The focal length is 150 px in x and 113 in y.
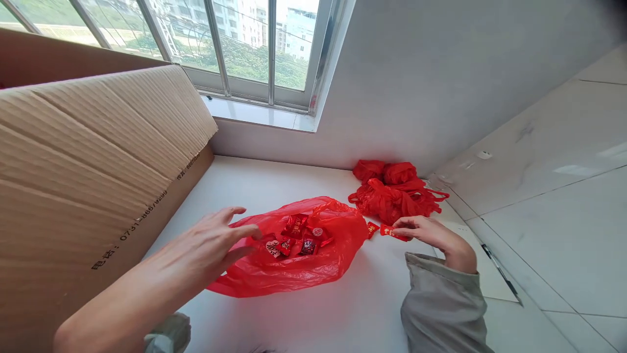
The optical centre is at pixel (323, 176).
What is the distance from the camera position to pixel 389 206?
397 millimetres

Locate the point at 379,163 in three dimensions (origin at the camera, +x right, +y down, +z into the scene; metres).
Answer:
(0.192, -0.059, 0.526)

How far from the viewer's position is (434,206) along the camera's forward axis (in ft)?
1.480

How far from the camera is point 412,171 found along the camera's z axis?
499mm

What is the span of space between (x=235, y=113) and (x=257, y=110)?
81 millimetres

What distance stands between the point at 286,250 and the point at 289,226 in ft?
0.194

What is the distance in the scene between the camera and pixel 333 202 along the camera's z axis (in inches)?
9.60

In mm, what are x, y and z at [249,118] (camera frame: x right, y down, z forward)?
(-257, -269, 540)

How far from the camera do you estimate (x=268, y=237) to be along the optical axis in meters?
0.317

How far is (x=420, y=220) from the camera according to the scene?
11.52 inches

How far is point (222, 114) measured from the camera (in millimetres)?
525

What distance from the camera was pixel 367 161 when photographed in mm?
519

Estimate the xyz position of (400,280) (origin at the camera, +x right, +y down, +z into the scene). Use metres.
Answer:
(0.180, 0.322, 0.362)

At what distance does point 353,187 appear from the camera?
0.559m
